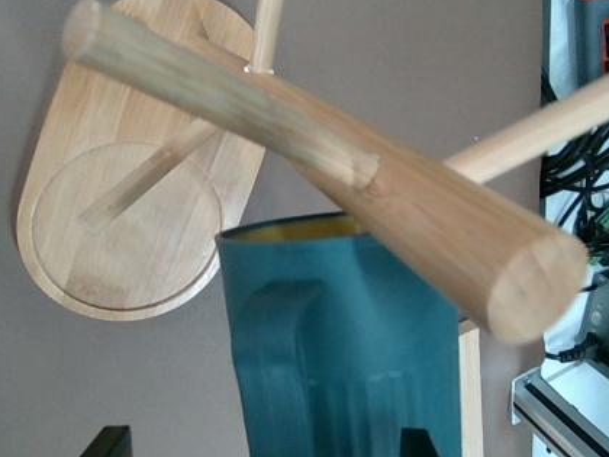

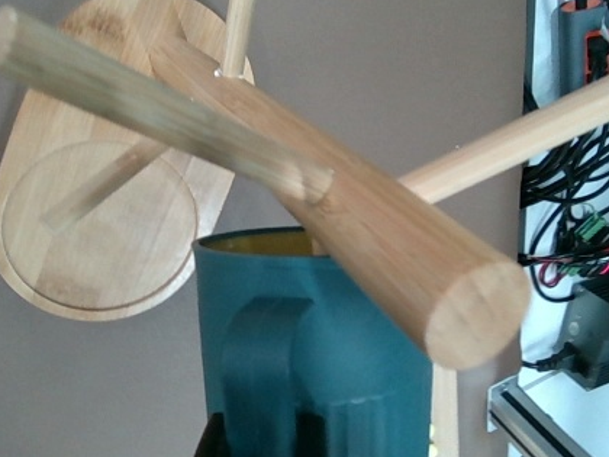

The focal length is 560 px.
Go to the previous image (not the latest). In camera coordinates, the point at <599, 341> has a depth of 64 cm.
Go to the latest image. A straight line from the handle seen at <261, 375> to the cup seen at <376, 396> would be 4 cm long.
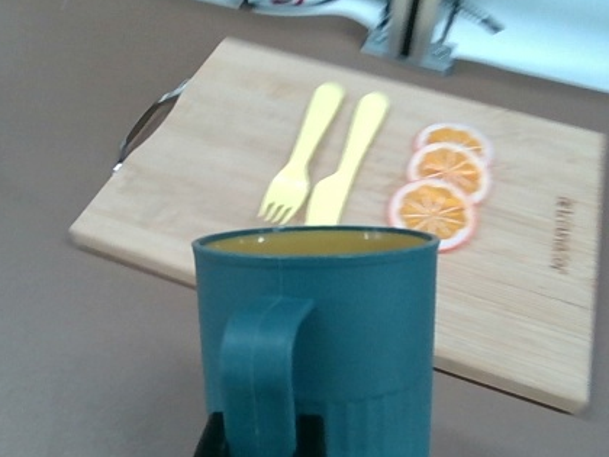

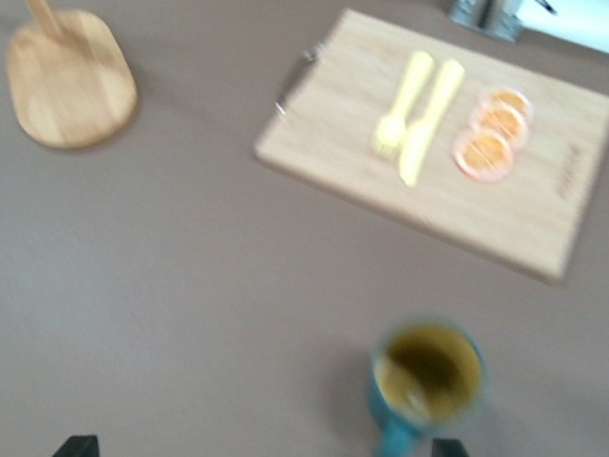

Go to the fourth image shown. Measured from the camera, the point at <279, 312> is 53 cm away.
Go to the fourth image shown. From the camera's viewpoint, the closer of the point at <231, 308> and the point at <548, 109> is the point at <231, 308>.
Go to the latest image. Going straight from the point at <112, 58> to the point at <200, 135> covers 16 cm.
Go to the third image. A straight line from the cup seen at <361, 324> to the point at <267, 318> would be 3 cm long.
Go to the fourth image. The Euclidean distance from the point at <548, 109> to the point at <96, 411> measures 55 cm.
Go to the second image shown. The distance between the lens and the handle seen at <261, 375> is 13 cm.
